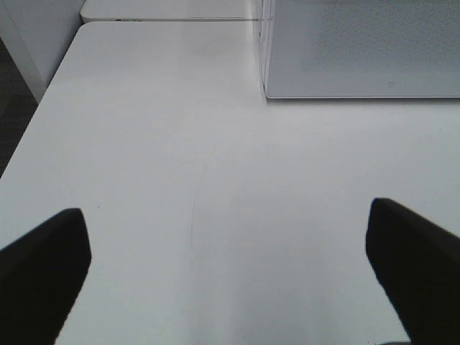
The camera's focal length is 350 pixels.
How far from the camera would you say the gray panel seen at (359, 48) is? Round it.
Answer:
0.46 metres.
